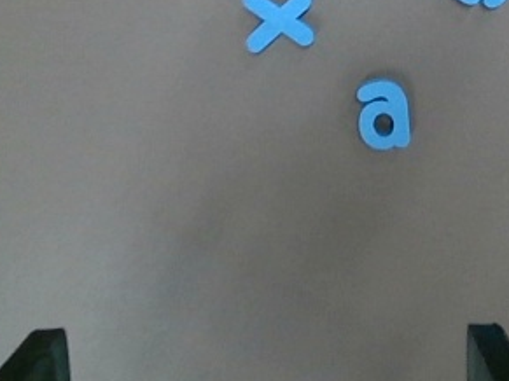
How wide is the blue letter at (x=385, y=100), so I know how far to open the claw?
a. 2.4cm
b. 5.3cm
a. 2.4cm
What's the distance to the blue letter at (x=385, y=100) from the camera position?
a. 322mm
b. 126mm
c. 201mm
a. 322mm
